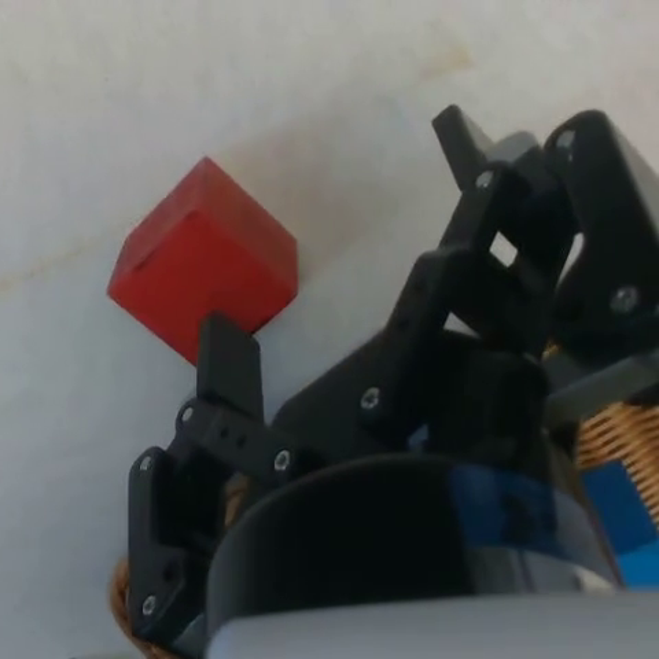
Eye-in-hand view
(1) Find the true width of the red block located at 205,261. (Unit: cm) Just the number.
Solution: 6.5
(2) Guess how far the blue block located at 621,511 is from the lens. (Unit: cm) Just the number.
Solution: 33.6
